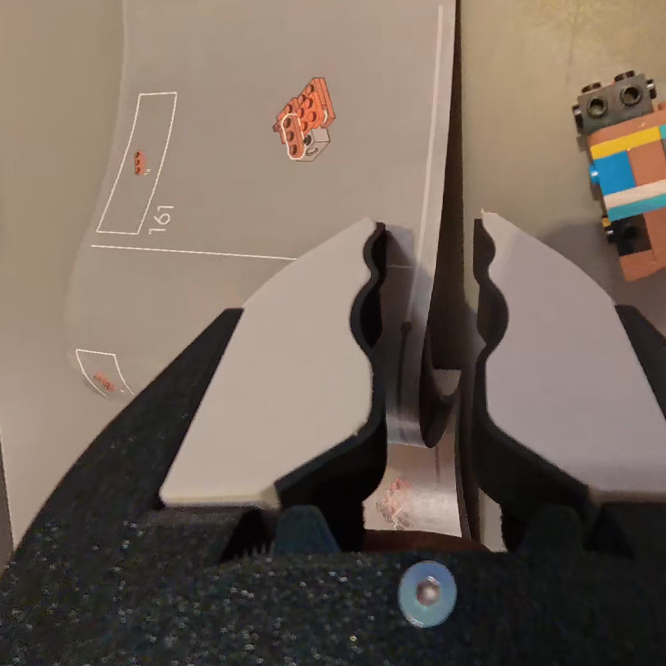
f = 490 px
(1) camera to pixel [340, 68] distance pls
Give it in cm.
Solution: 14.8 cm
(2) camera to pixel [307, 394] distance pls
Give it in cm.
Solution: 8.1 cm
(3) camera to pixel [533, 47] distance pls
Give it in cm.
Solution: 13.1 cm
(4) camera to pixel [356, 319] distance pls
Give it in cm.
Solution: 9.4 cm
